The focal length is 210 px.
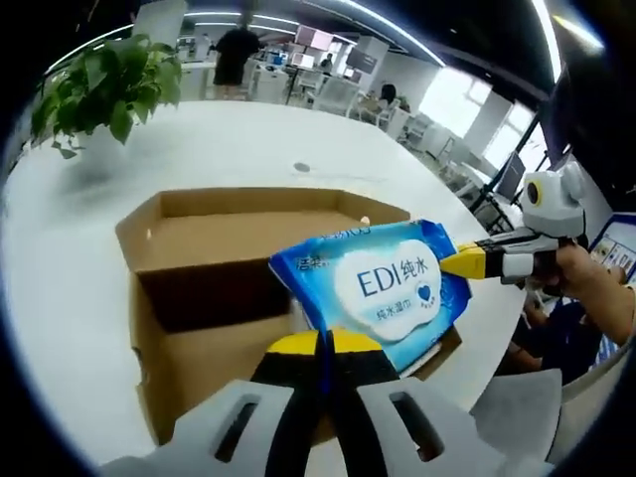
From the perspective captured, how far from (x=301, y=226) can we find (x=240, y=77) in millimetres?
2601

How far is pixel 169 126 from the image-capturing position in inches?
17.02

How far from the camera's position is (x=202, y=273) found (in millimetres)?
151

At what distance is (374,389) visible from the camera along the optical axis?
0.052 meters

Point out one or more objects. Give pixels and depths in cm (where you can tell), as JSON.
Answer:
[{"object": "blue soft pack", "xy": [374, 287], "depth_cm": 14.0}, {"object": "open shoe box", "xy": [200, 288], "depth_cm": 16.0}, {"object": "white table", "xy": [60, 299]}]

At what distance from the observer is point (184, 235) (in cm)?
19.2

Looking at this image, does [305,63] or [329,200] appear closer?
[329,200]

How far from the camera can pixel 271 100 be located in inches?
95.17

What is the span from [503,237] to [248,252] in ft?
0.875

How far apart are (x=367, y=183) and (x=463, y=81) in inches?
216.77

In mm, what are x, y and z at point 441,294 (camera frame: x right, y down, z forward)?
(107, 53, 167)

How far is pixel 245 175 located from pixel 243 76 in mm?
2643

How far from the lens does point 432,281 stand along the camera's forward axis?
0.165 meters

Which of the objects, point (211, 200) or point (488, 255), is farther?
point (211, 200)

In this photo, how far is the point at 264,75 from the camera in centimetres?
207.3

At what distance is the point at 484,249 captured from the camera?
15.4 cm

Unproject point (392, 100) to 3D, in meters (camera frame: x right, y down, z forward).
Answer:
(0.949, -1.942, 2.441)

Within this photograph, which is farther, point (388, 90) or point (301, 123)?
point (388, 90)
